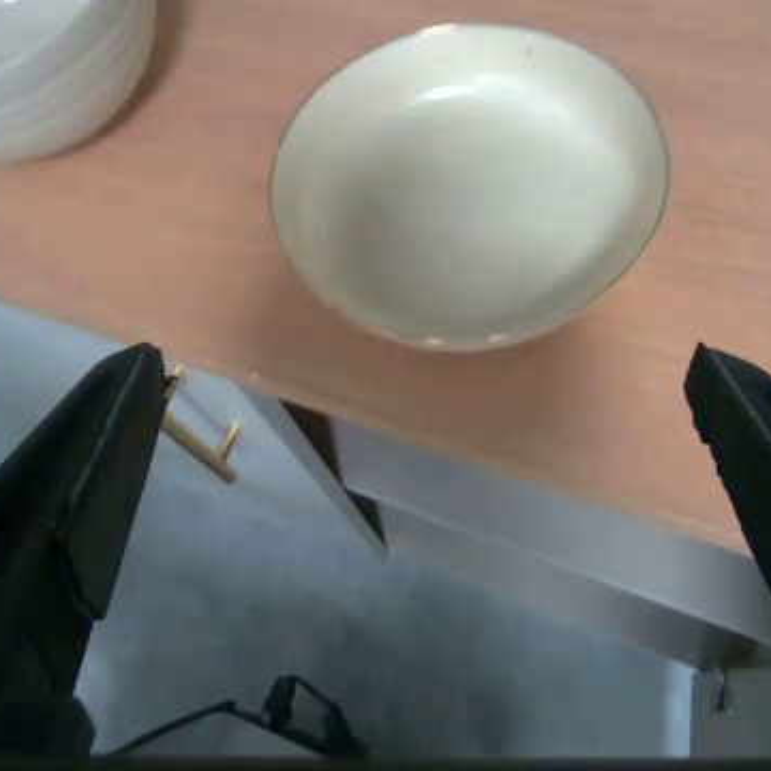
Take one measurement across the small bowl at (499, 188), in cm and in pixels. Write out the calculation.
Physical size ≈ 15.1 cm
Edges: (273, 188), (667, 188)
Apparent size = 667 − 273 = 394 px
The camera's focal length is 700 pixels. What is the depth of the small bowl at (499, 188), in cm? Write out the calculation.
Depth = focal length × physical size ÷ apparent size = 700 × 15.1 ÷ 394 = 26.8 cm
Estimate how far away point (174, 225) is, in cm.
31.3
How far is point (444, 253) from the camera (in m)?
0.287
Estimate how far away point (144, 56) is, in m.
0.306
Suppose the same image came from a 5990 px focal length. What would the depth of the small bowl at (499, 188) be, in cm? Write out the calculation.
Depth = focal length × physical size ÷ apparent size = 5990 × 15.1 ÷ 394 = 229.6 cm
